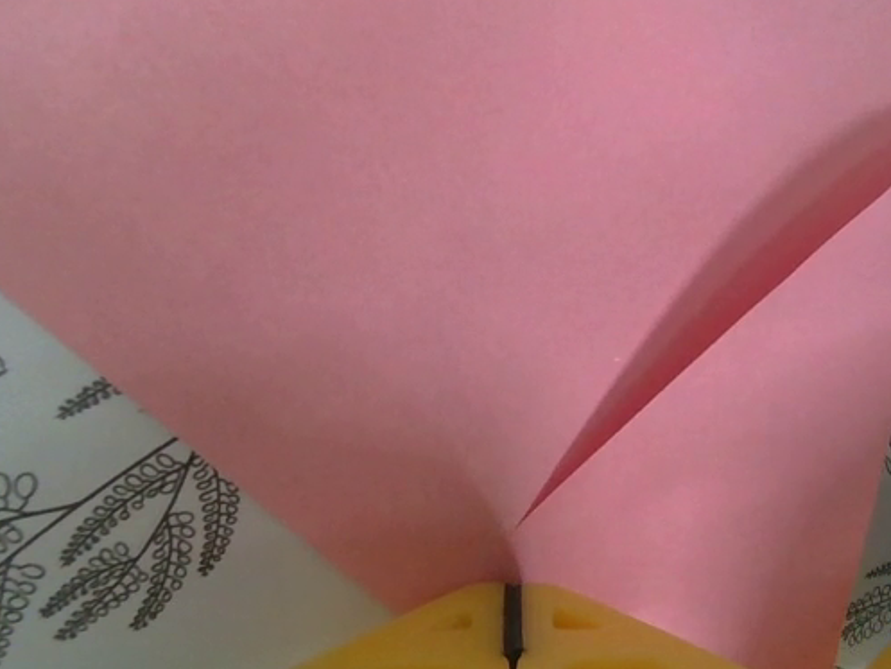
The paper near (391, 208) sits 5.6 cm from the gripper's fingertips.
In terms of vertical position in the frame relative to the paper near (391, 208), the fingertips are further down.
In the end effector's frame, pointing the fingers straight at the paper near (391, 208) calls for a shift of 1.4 cm left and 5.3 cm up.
